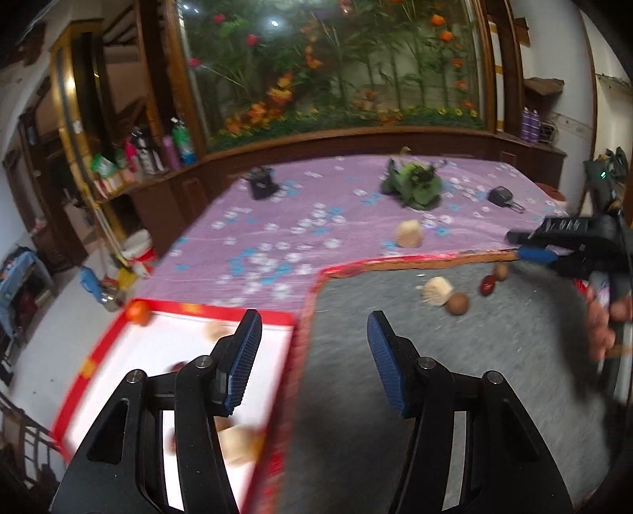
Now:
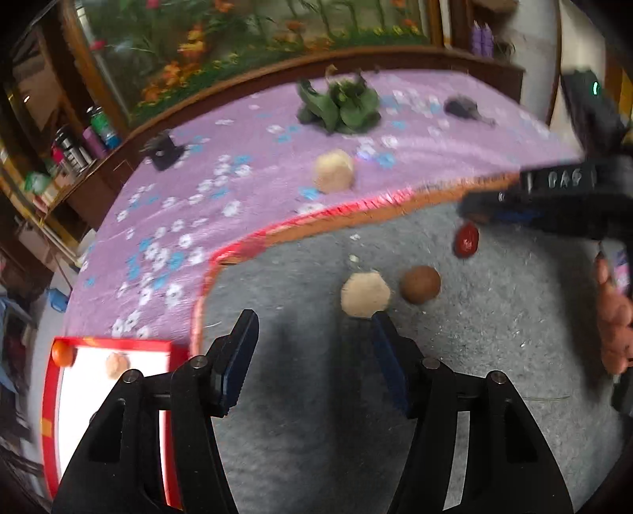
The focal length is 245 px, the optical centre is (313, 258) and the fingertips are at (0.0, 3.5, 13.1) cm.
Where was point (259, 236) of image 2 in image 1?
[358, 264]
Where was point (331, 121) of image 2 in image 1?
[407, 196]
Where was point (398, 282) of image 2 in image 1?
[444, 304]
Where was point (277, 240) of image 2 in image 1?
[371, 268]
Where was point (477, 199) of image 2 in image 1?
[499, 262]
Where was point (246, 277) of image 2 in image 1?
[349, 286]
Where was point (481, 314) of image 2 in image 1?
[491, 329]
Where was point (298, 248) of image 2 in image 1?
[384, 275]
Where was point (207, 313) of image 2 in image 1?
[318, 304]
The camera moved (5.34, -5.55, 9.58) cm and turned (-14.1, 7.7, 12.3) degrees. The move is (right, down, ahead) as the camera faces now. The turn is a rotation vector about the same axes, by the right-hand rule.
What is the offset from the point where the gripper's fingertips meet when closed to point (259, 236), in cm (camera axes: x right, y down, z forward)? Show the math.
Match in image 1: (358, 264)
Lens distortion: small
Without the rotation = (358, 264) rotated by (14.1, -7.7, -12.3) degrees = (319, 197)
Disparity in x = 319 - 259 = 60 px
Pixels from centre = 319 - 313 = 6 px
Depth = (focal length * move right - pixels from centre * move ahead) / disparity = (245 * 5.34 - 6 * 9.58) / 60 = (1308.3 - 57.48) / 60 = 1250.82 / 60 = 20.8 cm
Right of the camera = (x - centre x) * depth / focal length = (259 - 313) * 20.8 / 245 = -4.6 cm
Down from the camera = (y - centre y) * depth / focal length = (236 - 258) * 20.8 / 245 = -1.9 cm
Offset = (right, down, depth) - fingertips = (-4.6, -1.9, 20.8) - (0.0, 3.5, 13.1) = (-4.6, -5.4, 7.7) cm
If I closed now, would that point be between the fingertips? no
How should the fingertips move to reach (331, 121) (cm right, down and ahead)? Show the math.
Match in image 1: (407, 196)
Lens distortion: too large to triangulate
Depth by eye ~ 27.9 cm
Right of the camera ~ 2.3 cm
Down from the camera ~ -17.7 cm
Offset = (right, down, depth) - fingertips = (2.3, -17.7, 27.9) - (0.0, 3.5, 13.1) = (2.3, -21.2, 14.8) cm
If I closed now, would that point be between the fingertips? no
